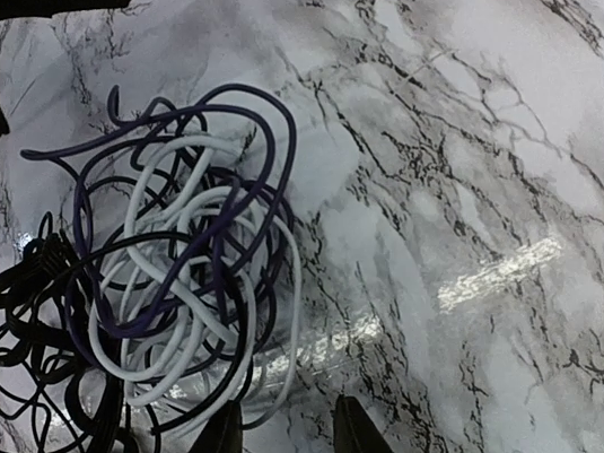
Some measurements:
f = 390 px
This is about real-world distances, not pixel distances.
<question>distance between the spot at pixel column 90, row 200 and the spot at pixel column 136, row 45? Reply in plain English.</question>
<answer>They're about 0.08 m apart.</answer>
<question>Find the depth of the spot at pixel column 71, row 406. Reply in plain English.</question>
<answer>The spot at pixel column 71, row 406 sits about 0.12 m away.</answer>
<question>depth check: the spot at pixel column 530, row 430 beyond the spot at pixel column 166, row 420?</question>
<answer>no</answer>
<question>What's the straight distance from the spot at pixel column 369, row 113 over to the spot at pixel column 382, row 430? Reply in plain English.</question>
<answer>About 0.10 m apart.</answer>
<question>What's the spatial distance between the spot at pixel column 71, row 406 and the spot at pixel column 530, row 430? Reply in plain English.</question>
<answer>Approximately 0.16 m.</answer>
